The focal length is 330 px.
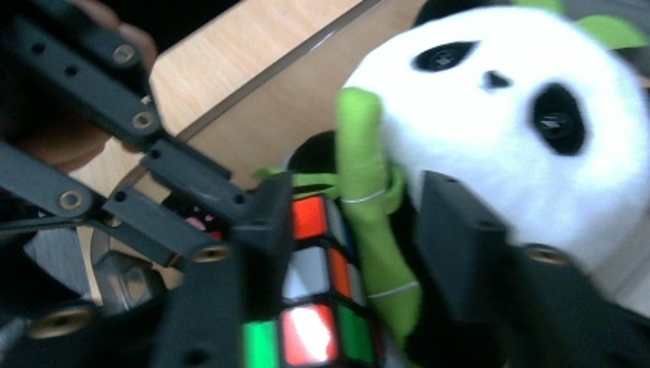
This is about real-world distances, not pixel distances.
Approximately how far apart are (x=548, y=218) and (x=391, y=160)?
5.8 centimetres

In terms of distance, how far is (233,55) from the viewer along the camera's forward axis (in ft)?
1.346

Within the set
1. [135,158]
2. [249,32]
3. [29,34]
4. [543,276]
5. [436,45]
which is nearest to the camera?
[543,276]

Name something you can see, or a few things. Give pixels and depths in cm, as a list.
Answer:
- cube (319, 292): 8.4 cm
- green stalk (368, 223): 12.4 cm

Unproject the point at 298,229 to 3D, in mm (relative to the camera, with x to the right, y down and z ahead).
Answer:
(-7, 13, 94)

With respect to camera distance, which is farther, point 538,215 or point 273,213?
point 538,215

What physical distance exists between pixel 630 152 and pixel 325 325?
0.124 metres

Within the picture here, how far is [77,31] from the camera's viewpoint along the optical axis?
0.094 metres

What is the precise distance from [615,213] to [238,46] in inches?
16.16

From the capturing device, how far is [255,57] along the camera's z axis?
1.300 feet

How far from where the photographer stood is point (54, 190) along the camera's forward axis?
8.6cm

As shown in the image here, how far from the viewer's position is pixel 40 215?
0.087 m

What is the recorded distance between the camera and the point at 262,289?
0.227ft

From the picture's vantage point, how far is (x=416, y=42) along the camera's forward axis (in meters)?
0.154

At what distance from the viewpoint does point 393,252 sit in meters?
0.123

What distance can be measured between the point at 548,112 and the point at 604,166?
2.7 cm

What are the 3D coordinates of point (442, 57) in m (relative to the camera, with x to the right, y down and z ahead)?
(0.049, -0.052, 0.137)

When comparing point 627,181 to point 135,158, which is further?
point 135,158
